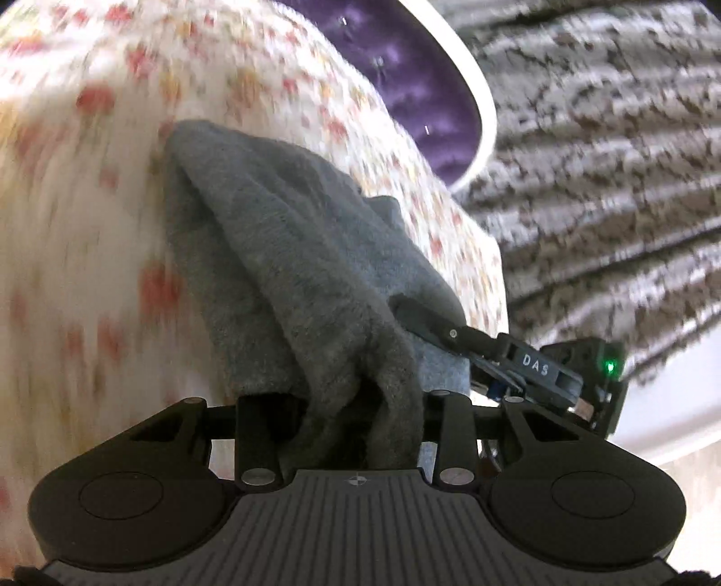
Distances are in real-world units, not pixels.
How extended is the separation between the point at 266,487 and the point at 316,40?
0.51 metres

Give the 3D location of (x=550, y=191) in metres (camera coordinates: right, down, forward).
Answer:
(0.531, -0.299, 0.769)

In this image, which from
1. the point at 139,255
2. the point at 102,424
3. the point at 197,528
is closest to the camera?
the point at 197,528

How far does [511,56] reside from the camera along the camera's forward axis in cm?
49.1

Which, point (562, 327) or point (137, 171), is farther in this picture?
point (562, 327)

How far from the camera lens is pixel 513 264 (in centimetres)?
92.2

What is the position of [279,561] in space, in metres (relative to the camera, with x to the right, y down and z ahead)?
(-0.012, 0.040, 0.039)

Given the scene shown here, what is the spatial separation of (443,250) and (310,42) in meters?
0.38

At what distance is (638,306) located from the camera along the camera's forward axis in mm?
665

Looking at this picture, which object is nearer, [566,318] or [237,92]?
[237,92]

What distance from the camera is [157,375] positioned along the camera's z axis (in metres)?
0.12

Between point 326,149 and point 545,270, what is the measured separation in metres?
0.81

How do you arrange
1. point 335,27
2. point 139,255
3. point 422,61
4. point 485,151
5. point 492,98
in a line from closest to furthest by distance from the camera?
point 139,255
point 335,27
point 422,61
point 492,98
point 485,151

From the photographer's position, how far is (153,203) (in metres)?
0.14

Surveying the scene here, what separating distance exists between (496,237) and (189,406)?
949 mm

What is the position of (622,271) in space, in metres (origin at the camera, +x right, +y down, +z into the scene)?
(0.731, -0.082, 0.702)

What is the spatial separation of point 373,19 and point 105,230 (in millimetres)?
508

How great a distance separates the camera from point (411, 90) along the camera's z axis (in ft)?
1.68

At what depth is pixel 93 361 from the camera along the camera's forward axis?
0.343 ft

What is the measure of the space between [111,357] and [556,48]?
80.2 cm

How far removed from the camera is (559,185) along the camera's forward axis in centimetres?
75.4

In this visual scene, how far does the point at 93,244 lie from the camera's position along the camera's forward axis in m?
0.12

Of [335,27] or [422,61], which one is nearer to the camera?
[335,27]
